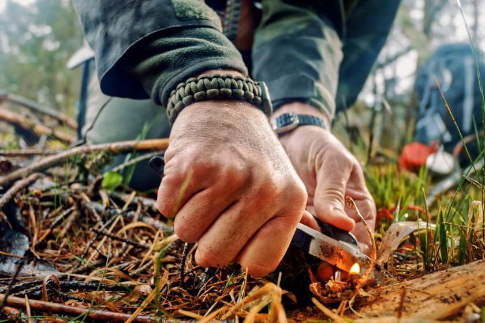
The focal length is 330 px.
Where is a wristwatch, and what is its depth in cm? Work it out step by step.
Position in the image: (295, 122)
Endpoints: (271, 124), (324, 121)
Apparent size = sqrt((324 - 271)**2 + (124 - 121)**2) = 53 px
Real size ~ 5.9 cm
Depth = focal length * real size / apparent size = 330 * 5.9 / 53 = 36.7 cm
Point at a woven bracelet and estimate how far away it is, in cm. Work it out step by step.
Position in the image: (217, 91)
Endpoints: (170, 95), (267, 89)
Apparent size = sqrt((267 - 170)**2 + (95 - 89)**2) = 97 px
Real size ~ 6.8 cm
Depth = focal length * real size / apparent size = 330 * 6.8 / 97 = 23.1 cm
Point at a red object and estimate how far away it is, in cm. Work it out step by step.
Position in the image: (414, 156)
Endpoints: (399, 165), (435, 147)
Apparent size = sqrt((435 - 399)**2 + (165 - 147)**2) = 40 px
Real size ~ 8.7 cm
Depth = focal length * real size / apparent size = 330 * 8.7 / 40 = 71.8 cm
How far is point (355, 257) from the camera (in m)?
0.21
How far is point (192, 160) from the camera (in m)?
0.20
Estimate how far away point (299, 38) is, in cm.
45.4
